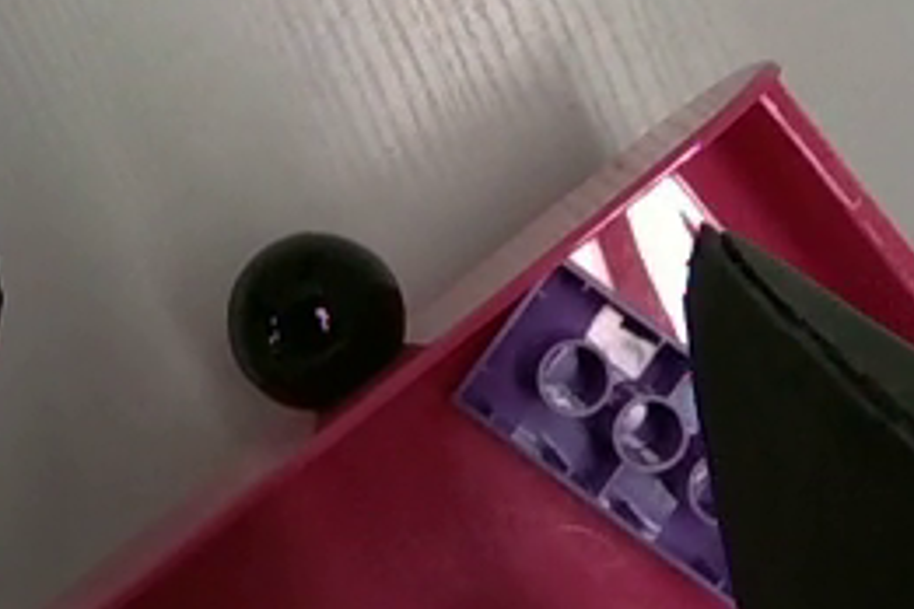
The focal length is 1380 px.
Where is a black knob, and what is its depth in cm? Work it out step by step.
Location: (313, 320)
Opposite edges: (243, 372), (384, 263)
Size in the image = √((384 - 243)² + (372 - 263)²) = 178 px
True size ≈ 3.0 cm
Depth = focal length × true size / size in the image = 1380 × 3.0 / 178 = 23.3 cm
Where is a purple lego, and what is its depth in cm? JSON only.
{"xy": [579, 379], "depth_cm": 23.7}
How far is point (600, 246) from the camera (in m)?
0.24
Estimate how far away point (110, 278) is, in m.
0.31
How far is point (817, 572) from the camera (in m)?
0.11
